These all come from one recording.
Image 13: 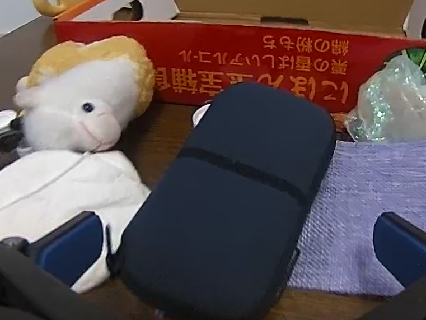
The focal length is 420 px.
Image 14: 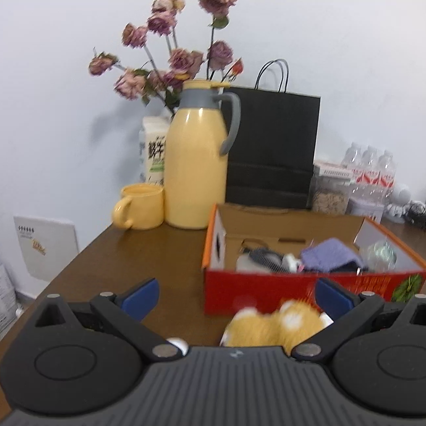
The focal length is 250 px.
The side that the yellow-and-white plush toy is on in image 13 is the left.
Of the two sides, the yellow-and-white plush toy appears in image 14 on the right.
